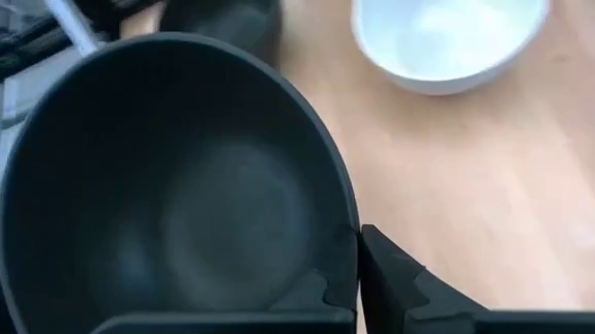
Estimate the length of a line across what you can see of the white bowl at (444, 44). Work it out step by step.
Real size ~ 12.4 cm
Opposite edges: (360, 47), (523, 47)
Apparent size = 523 - 360 = 163 px
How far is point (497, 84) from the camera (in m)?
0.309
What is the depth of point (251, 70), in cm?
12.0
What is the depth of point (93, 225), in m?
0.154
